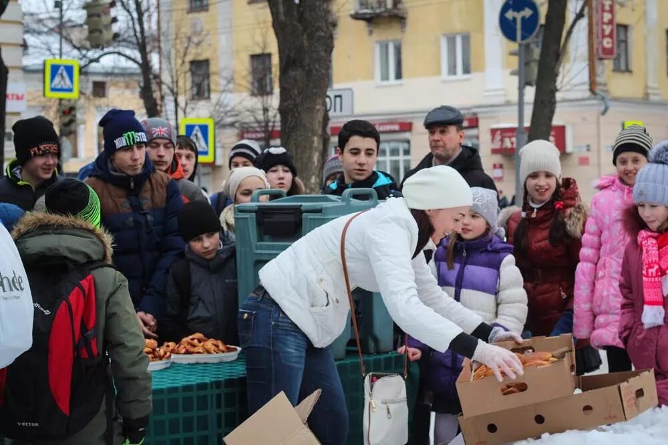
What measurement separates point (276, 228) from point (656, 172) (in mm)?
2090

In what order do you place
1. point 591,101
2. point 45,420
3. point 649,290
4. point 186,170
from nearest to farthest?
point 45,420 < point 649,290 < point 186,170 < point 591,101

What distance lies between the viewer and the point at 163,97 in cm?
3059

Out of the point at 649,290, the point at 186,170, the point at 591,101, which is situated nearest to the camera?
the point at 649,290

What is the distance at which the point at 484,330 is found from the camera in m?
5.26

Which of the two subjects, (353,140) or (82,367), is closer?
(82,367)

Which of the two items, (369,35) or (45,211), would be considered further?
(369,35)

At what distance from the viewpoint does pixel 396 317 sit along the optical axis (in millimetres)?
4594

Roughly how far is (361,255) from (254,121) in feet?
125

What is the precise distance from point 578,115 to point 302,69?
2526cm

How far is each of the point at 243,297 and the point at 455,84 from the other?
3292 cm

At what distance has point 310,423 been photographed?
5258 mm

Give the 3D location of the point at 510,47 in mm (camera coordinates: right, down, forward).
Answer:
(5916, -5871, 36781)

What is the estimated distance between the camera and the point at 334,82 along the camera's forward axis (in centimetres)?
4153

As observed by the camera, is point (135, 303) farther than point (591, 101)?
No

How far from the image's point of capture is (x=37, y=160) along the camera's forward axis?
262 inches

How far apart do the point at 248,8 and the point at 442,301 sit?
128 feet

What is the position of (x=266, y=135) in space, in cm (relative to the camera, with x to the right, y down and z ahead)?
(-226, -288, 3647)

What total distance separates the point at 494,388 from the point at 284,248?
65.9 inches

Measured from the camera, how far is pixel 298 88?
11695mm

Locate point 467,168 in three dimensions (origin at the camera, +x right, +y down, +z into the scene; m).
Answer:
(0.91, -0.36, 7.41)

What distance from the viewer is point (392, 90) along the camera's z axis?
39.8 m

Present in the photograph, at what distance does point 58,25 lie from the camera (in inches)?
1233
